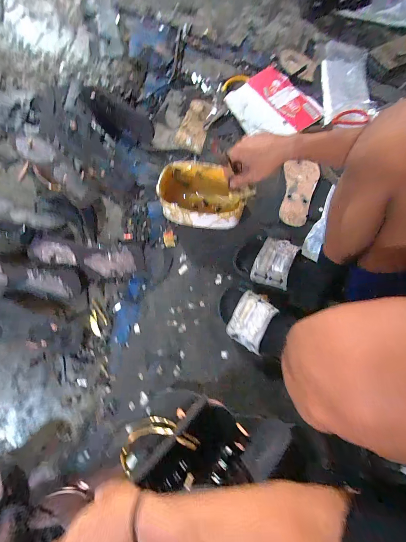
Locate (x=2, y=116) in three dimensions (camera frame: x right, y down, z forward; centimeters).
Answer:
(-55.7, -43.0, 68.1)

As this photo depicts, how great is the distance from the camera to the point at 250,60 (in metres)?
0.77

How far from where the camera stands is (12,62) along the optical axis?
688 millimetres

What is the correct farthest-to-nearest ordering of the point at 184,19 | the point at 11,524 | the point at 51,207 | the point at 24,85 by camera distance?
the point at 184,19 → the point at 24,85 → the point at 51,207 → the point at 11,524

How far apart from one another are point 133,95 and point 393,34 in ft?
2.68

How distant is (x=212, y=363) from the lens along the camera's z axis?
21.85 inches

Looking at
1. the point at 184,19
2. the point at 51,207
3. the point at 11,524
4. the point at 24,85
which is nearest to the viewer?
the point at 11,524

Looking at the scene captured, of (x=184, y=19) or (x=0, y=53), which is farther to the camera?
(x=184, y=19)

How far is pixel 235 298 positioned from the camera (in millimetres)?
580

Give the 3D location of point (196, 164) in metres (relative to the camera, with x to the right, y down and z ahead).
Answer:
(-0.015, -0.246, 0.568)

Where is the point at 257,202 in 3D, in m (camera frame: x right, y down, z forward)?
(0.138, -0.173, 0.621)

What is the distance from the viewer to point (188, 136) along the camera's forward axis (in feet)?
2.17

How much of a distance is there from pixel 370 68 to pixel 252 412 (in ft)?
3.16

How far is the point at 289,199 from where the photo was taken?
618mm

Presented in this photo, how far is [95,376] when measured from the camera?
553 mm

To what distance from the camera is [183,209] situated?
0.53m

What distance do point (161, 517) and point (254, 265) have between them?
0.43 metres

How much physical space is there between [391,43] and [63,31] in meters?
0.97

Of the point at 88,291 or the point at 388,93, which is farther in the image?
the point at 388,93

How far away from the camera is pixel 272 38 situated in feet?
2.55

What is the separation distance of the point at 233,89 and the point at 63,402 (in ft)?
3.03

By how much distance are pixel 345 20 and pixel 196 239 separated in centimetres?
89.9

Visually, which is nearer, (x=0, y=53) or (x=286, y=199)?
(x=286, y=199)
